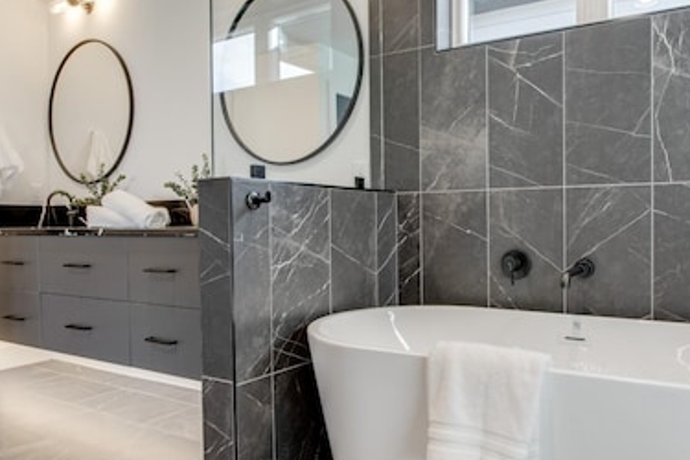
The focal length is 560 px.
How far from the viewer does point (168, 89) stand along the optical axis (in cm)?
329

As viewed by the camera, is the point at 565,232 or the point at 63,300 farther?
the point at 63,300

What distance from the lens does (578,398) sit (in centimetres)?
119

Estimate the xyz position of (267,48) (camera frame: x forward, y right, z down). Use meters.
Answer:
(2.78, -0.36, -0.88)

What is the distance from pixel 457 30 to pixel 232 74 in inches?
43.6

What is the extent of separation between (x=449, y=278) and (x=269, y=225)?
0.86 meters

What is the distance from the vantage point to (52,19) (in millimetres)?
3862

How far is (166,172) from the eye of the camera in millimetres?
3285

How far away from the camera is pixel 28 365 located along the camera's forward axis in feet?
12.3

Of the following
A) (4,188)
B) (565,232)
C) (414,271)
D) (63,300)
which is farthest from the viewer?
(4,188)

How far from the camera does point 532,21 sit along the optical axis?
2.27m

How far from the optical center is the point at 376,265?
7.79ft

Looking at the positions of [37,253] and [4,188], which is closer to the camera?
[37,253]

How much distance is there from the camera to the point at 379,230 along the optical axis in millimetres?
2394

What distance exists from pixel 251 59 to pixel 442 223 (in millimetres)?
1262

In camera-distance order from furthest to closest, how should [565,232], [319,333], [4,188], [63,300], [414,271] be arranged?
[4,188], [63,300], [414,271], [565,232], [319,333]

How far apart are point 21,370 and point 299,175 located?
2.28 meters

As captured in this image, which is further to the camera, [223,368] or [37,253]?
[37,253]

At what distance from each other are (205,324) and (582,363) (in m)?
1.30

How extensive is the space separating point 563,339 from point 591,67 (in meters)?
1.01

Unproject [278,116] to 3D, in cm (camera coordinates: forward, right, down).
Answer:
(275, -31, -55)

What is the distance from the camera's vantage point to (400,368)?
1.47m

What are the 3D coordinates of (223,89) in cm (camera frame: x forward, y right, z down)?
(282, -58, -69)
